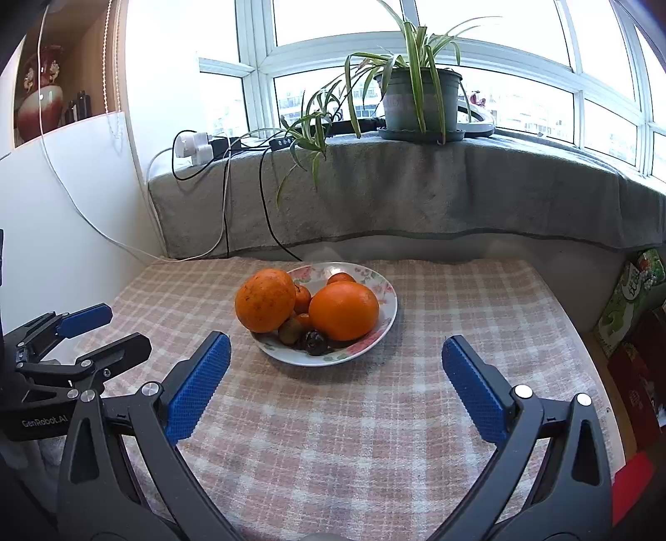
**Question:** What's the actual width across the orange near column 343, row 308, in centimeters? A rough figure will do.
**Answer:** 7

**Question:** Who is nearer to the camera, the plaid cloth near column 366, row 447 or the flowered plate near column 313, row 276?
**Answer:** plaid cloth

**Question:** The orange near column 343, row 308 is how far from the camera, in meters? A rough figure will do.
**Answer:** 0.25

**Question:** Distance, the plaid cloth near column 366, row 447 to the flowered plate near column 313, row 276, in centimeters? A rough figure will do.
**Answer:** 24

